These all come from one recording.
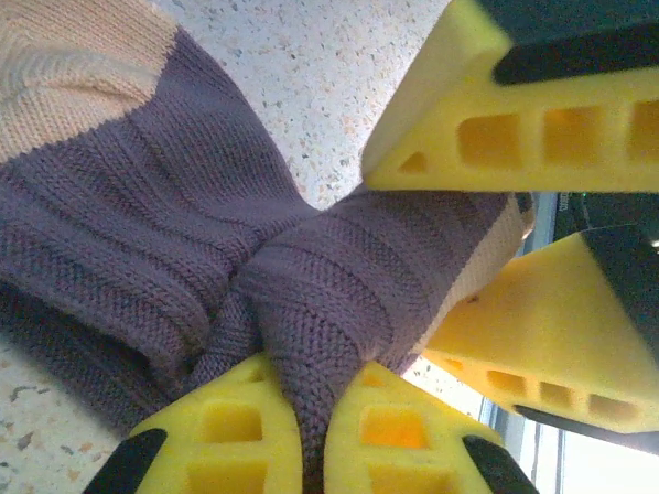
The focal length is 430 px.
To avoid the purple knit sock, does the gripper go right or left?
right
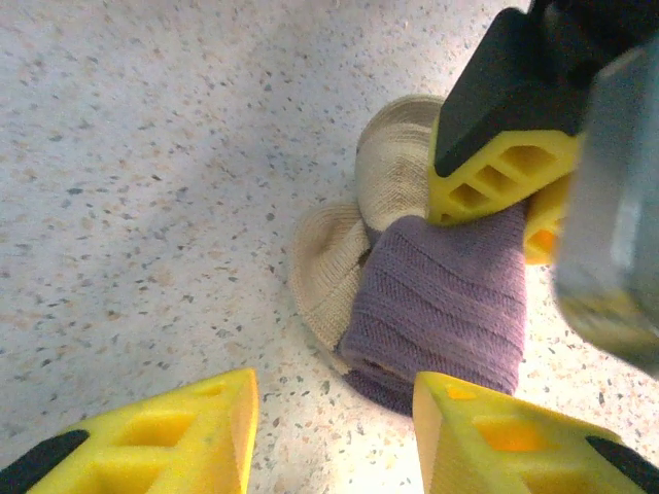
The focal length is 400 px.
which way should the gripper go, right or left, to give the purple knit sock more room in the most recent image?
left
